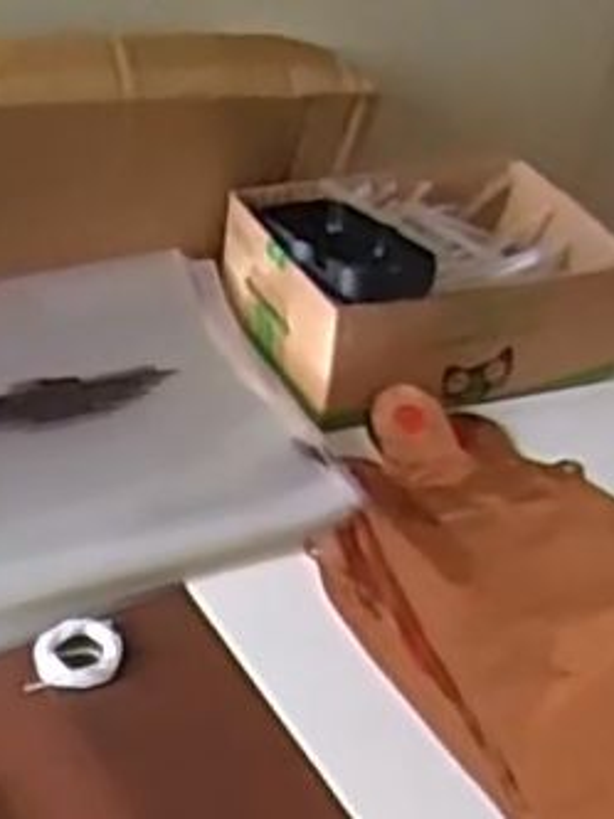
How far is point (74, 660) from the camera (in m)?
0.571
